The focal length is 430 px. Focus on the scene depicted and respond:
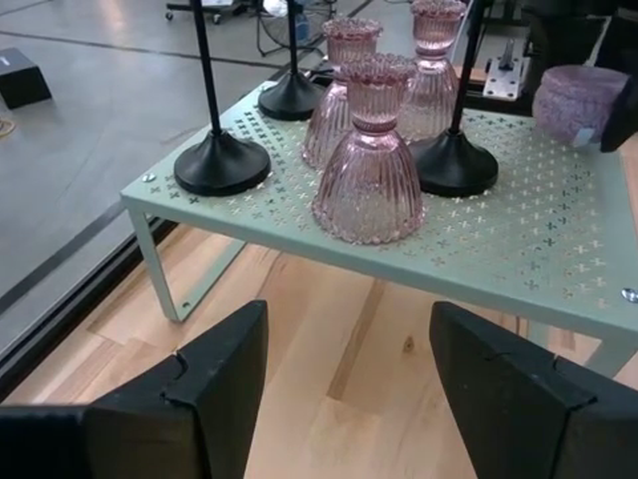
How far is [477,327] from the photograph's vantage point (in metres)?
0.088

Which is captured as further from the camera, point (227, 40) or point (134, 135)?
point (227, 40)

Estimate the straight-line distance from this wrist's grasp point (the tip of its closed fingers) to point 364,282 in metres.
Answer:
0.306

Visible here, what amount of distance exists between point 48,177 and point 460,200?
7.811ft

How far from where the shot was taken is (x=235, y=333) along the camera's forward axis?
0.085 meters

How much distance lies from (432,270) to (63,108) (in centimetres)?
317.7

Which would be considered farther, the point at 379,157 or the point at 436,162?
the point at 436,162

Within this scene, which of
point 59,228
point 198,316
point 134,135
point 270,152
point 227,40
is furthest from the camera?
point 227,40

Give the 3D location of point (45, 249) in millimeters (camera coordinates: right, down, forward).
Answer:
(-1114, 40, 1723)

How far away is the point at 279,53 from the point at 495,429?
364.7 centimetres

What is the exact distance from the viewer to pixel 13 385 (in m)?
0.331

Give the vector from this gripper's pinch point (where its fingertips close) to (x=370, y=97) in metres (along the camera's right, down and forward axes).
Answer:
(0.017, -0.090, 0.103)

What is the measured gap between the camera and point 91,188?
2058 mm

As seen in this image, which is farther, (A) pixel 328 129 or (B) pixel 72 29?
(B) pixel 72 29

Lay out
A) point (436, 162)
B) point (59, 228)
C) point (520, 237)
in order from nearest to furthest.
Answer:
1. point (520, 237)
2. point (436, 162)
3. point (59, 228)

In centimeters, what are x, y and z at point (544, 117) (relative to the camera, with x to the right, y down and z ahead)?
(16.6, -8.9, 31.8)

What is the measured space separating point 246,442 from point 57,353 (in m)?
0.345

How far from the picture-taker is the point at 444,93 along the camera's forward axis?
0.332 meters

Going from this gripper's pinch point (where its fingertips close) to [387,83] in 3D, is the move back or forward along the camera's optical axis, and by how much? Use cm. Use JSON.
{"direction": "forward", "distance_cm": 9.7}

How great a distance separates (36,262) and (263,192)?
1.746 metres

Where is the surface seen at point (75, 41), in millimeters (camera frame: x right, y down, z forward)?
(-2136, -1730, 3716)

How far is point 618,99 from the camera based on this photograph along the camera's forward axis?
0.914 feet

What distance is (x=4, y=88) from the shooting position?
2.716 metres

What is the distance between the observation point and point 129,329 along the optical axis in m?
0.375

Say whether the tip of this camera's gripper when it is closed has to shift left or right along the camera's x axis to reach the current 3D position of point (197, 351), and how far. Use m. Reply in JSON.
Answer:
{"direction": "left", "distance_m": 0.030}

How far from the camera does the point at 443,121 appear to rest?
35.1 cm

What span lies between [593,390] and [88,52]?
13.868ft
